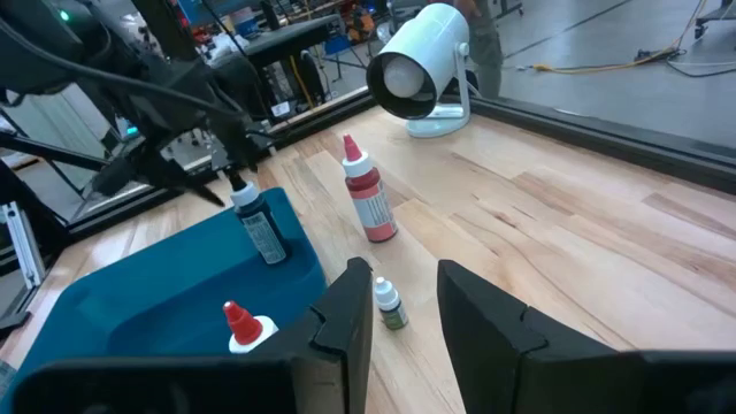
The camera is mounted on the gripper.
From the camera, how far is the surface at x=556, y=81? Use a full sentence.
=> The range from the camera to the surface at x=556, y=81 is 282.7 cm.
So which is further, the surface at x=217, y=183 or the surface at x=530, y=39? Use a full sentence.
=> Comparing the surface at x=217, y=183 with the surface at x=530, y=39, the object at greater depth is the surface at x=530, y=39.
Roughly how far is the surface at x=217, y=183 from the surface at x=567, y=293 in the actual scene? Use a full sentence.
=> The surface at x=217, y=183 and the surface at x=567, y=293 are 61.5 cm apart.
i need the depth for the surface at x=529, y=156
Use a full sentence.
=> The range from the camera to the surface at x=529, y=156 is 44.9 cm.
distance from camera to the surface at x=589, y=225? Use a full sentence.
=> The surface at x=589, y=225 is at a depth of 33.0 cm.
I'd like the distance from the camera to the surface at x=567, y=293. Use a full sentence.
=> The distance from the camera to the surface at x=567, y=293 comes out to 28.1 cm.
